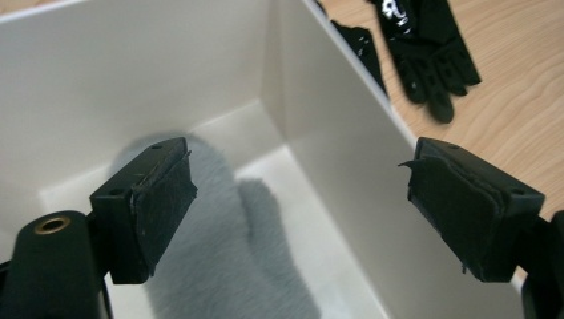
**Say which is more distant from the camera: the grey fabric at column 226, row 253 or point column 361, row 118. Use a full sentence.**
Measured from the camera, the farther of the grey fabric at column 226, row 253 and point column 361, row 118 is the grey fabric at column 226, row 253.

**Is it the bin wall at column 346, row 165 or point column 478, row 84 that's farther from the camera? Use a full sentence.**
Of the bin wall at column 346, row 165 and point column 478, row 84, the camera is farther from point column 478, row 84.

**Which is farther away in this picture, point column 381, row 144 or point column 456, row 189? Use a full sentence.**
Of point column 381, row 144 and point column 456, row 189, the one sitting further away is point column 381, row 144.

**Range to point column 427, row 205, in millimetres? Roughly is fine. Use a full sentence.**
As far as I can tell, point column 427, row 205 is 93 millimetres from the camera.

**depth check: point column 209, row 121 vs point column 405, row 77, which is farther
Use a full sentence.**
Given point column 209, row 121 and point column 405, row 77, the farther one from the lens is point column 405, row 77.

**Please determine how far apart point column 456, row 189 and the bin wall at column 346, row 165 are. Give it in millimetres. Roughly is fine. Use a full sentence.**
The real-world distance between point column 456, row 189 and the bin wall at column 346, row 165 is approximately 124 millimetres.

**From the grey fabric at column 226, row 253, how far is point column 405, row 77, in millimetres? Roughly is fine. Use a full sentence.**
Going straight from the grey fabric at column 226, row 253 to point column 405, row 77 covers 255 millimetres.

